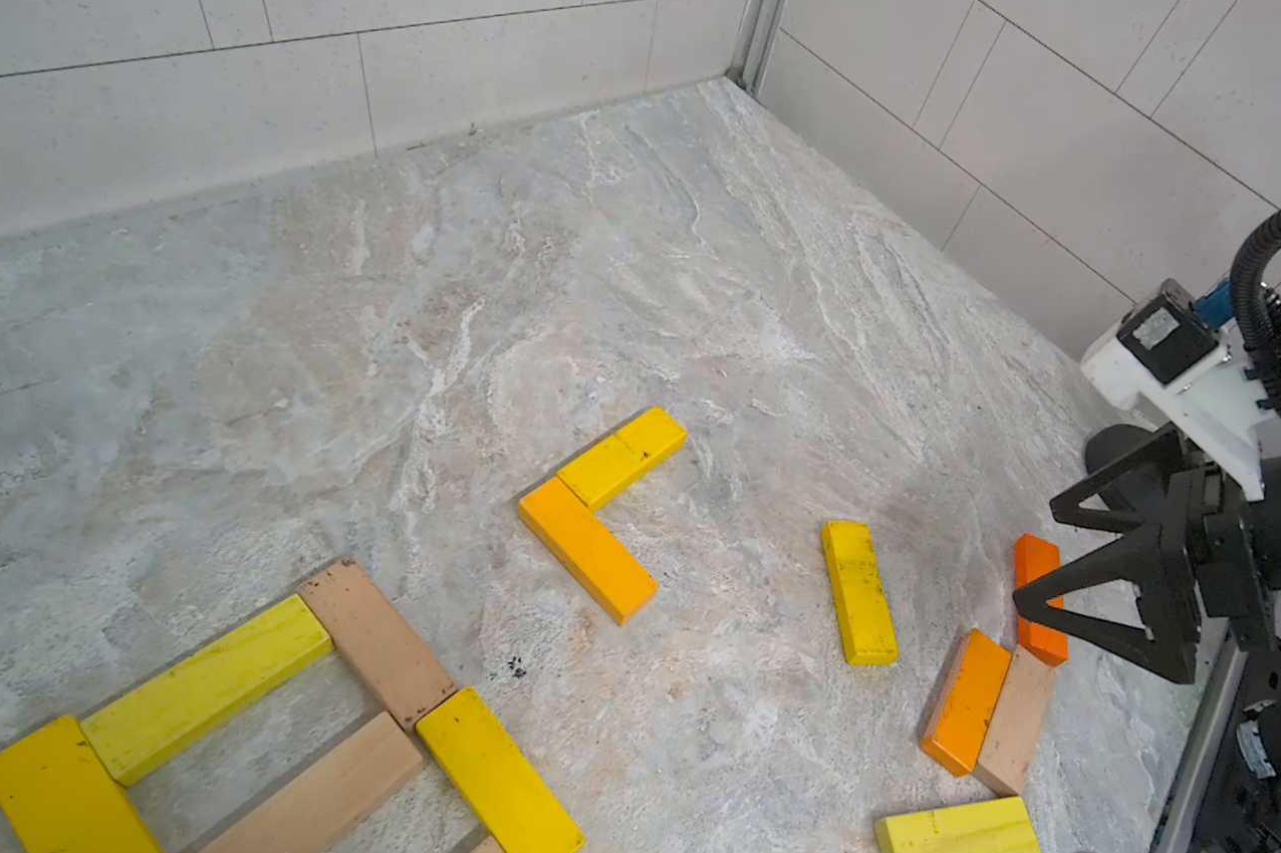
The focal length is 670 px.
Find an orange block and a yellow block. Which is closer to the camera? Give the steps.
Orange block: pixel (976, 677), depth: about 41.1 cm
Yellow block: pixel (147, 728), depth: about 27.8 cm
Compare the depths: 27.8 < 41.1
Answer: yellow block
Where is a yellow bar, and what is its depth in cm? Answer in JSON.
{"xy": [92, 849], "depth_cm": 25.4}
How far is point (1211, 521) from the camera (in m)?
0.29
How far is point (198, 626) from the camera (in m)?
0.32
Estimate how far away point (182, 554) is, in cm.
33.0
